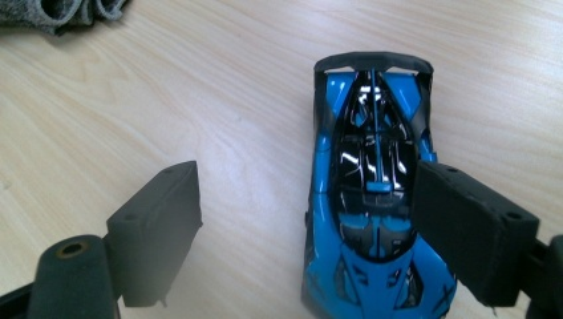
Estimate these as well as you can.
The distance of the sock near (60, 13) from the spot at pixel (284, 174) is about 24.8 cm.
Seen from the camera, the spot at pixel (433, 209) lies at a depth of 8.4 cm.
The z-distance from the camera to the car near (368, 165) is 14.2 cm.
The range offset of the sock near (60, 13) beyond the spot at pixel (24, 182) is 5.6 cm.
